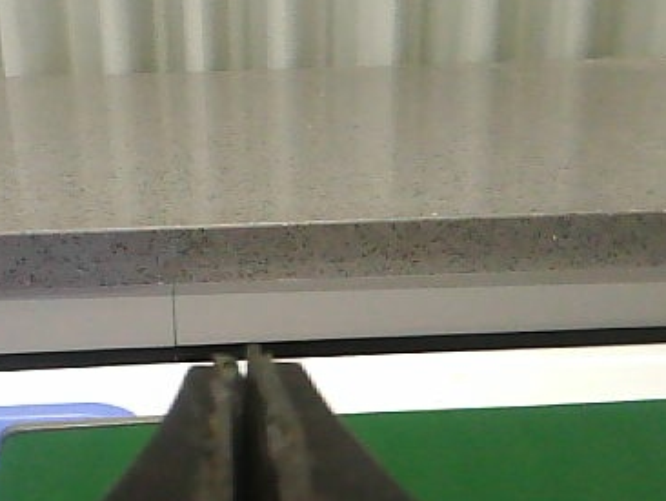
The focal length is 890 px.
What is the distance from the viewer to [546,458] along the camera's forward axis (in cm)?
37.5

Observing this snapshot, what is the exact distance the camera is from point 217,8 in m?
1.075

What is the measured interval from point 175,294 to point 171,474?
1.637 ft

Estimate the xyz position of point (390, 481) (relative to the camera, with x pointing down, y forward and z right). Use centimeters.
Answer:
(2.2, 8.8, 0.5)

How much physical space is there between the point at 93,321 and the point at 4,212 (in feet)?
0.315

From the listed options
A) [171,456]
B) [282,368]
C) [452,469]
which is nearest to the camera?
[171,456]

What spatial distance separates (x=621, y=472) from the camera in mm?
366

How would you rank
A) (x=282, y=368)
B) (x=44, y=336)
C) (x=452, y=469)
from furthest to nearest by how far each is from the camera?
(x=44, y=336) → (x=452, y=469) → (x=282, y=368)

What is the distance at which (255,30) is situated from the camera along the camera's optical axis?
3.573 ft

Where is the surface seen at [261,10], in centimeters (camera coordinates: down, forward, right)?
(-29.3, 107.5, -8.7)

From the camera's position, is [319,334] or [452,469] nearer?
[452,469]

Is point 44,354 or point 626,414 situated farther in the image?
point 44,354

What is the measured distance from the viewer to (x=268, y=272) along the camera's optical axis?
57.8 centimetres

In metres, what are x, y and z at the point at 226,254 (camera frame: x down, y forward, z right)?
(0.002, 0.569, -0.068)

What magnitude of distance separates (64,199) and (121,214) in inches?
2.27

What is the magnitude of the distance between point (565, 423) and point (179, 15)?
82.0 centimetres

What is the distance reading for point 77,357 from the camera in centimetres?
59.3

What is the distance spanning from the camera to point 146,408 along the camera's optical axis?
1.758ft

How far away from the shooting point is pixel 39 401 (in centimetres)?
54.3

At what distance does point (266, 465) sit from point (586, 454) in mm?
305

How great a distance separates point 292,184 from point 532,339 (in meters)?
0.196

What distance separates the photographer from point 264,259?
57.3 cm

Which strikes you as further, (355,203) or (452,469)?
(355,203)
